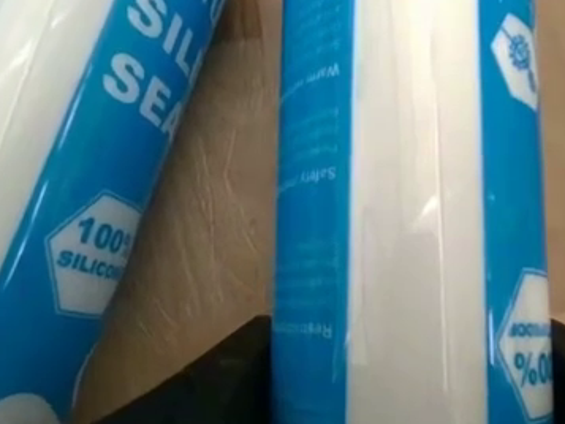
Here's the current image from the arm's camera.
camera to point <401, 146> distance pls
7.0 centimeters
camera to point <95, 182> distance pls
8.3 centimeters
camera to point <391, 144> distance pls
7.1 centimeters
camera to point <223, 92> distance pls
12.4 centimeters
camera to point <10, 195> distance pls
7.6 centimeters
